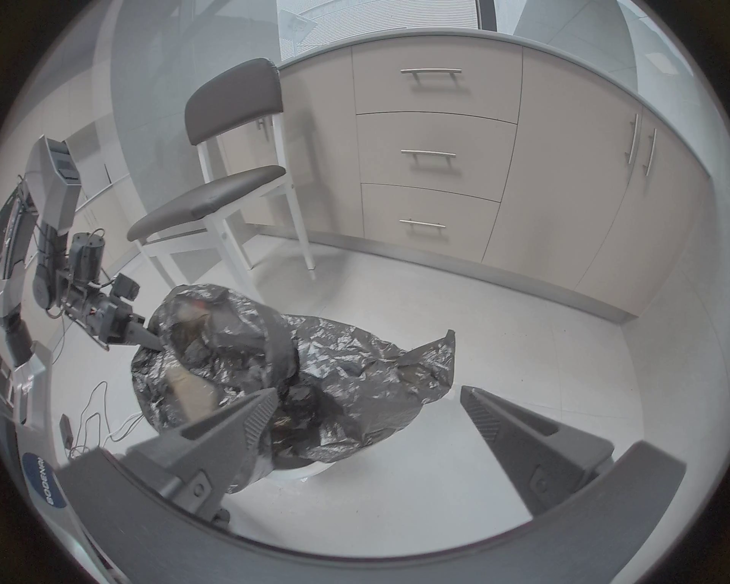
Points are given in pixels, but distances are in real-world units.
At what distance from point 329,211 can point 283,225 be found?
12.55 inches

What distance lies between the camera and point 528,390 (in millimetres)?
410

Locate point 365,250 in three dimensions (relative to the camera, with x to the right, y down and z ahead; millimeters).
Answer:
(1, -194, 898)

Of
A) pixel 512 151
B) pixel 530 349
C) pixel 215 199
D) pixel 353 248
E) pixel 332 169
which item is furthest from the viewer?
pixel 353 248

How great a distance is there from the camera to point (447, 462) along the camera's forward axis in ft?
1.08

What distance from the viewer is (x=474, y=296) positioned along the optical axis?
0.67m

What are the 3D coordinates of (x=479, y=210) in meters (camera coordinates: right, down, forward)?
(0.342, -0.247, 0.516)

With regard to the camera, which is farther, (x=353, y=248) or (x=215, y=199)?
(x=353, y=248)

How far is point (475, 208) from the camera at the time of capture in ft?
1.69

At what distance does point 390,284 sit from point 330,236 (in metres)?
0.40

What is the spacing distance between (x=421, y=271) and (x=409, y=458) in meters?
0.64

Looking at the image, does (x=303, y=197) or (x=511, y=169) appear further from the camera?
(x=303, y=197)

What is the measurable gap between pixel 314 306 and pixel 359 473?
519mm

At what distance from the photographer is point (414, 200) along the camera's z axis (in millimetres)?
589

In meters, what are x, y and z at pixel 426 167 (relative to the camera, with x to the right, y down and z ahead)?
(0.180, -0.365, 0.503)

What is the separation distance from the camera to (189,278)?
0.81m

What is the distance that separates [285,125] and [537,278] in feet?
3.48

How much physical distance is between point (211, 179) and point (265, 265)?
45.4 cm

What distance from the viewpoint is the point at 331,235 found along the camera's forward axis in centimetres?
91.6

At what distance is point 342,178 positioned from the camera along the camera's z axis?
2.099 feet

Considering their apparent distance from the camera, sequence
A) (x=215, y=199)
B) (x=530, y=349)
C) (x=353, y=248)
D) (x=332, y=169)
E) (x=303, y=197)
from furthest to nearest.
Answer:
1. (x=353, y=248)
2. (x=303, y=197)
3. (x=332, y=169)
4. (x=530, y=349)
5. (x=215, y=199)

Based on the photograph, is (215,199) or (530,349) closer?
(215,199)

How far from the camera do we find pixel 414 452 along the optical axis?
13.97 inches
